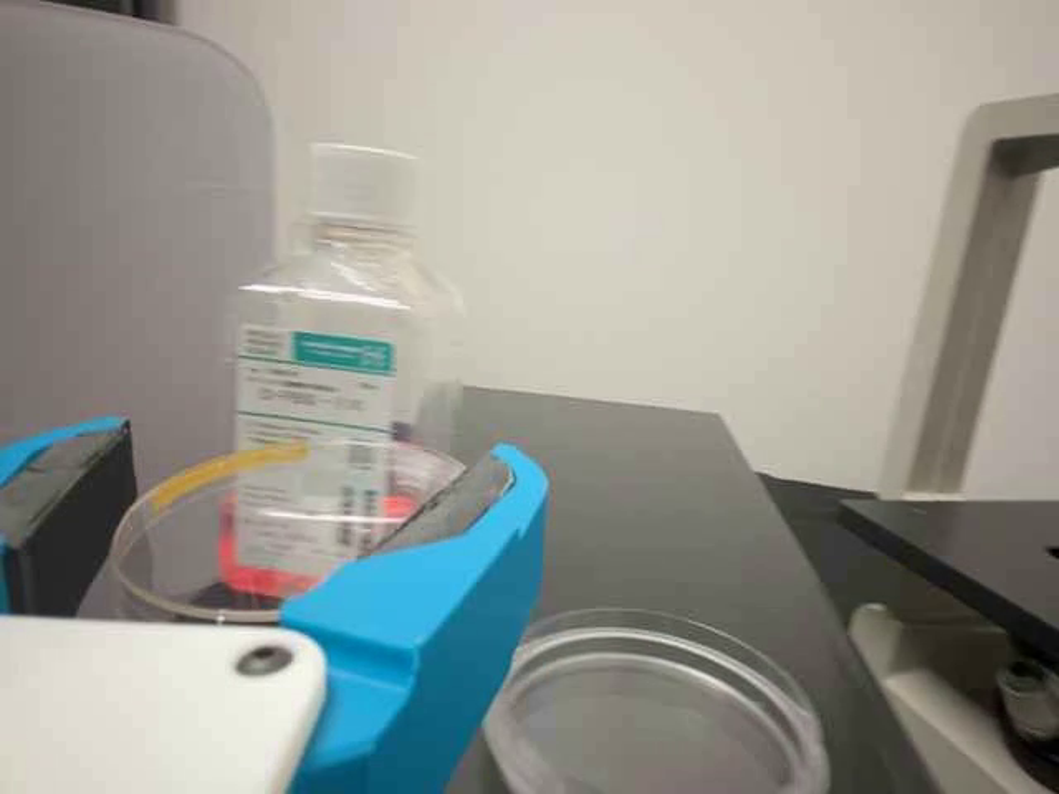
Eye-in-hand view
Prompt: Facing the same way as the lens, would the lid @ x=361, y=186 be off to your left or right?
Response: Left.

Prompt: If the image centre were the origin and the x-axis pointed left, would the lid's x value be positive or negative?
Response: Positive.

